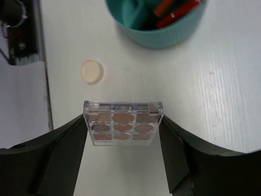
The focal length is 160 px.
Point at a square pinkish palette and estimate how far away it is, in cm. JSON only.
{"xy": [123, 122], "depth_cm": 13.6}
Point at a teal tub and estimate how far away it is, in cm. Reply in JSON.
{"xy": [157, 35], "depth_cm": 21.7}
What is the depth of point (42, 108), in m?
0.383
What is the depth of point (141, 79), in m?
0.311
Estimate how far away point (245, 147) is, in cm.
25.5
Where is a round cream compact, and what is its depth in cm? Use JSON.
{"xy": [92, 71], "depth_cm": 33.4}
